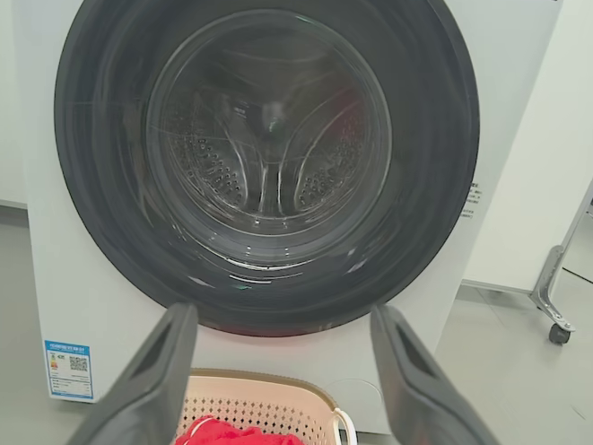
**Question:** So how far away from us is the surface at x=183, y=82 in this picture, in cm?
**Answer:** 47.5

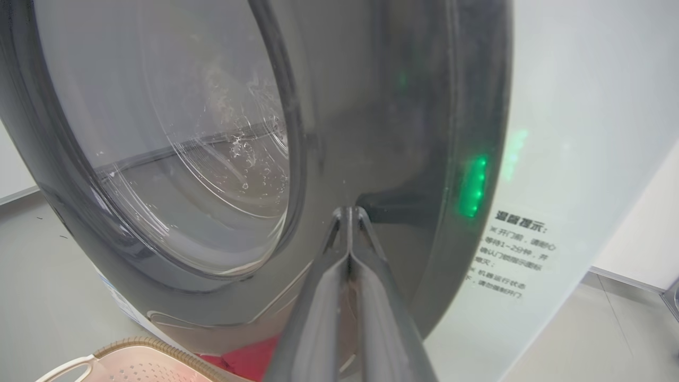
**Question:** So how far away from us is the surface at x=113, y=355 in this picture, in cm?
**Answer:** 33.0

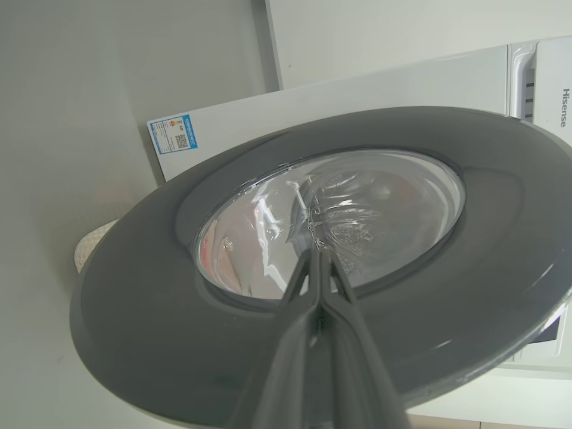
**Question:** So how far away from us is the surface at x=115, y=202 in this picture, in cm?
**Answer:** 59.4

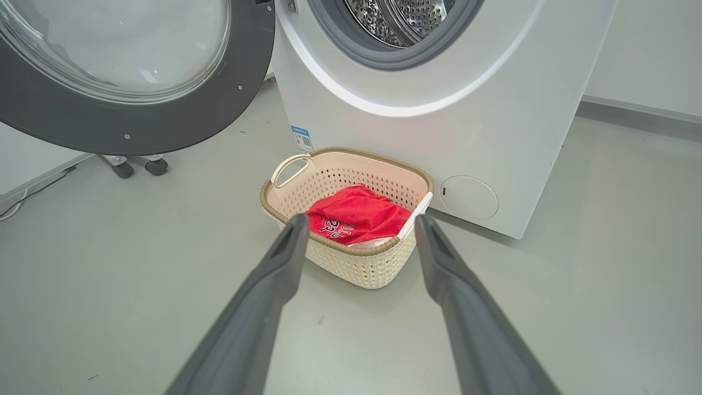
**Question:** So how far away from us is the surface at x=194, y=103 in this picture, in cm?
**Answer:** 44.3

